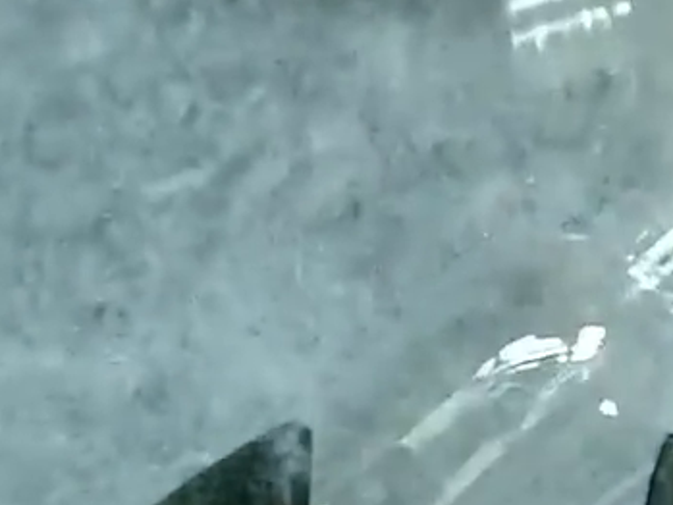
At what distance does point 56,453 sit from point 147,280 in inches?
1.60

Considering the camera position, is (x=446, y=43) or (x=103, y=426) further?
(x=103, y=426)

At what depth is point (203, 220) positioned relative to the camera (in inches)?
5.71

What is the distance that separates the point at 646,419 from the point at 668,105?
56mm

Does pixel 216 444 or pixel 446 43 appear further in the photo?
pixel 216 444

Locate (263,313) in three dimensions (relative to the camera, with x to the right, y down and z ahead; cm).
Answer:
(-1.3, 1.1, 15.0)

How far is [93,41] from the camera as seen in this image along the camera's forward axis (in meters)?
0.136

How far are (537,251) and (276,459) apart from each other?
0.186ft

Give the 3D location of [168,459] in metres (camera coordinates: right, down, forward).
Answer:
(-0.031, 0.039, 0.162)

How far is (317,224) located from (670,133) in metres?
0.058

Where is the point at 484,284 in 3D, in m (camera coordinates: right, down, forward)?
(0.025, 0.005, 0.145)

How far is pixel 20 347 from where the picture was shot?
0.156m

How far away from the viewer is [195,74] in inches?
5.39

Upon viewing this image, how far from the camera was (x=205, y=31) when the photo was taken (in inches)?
5.30

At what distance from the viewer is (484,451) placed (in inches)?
6.16

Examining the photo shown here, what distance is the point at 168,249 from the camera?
0.147 m

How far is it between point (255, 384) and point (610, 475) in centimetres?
6.7

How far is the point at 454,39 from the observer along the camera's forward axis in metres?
0.132

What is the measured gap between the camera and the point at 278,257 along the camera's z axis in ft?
0.480

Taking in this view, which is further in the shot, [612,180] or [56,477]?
[56,477]

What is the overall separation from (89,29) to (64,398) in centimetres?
6.5
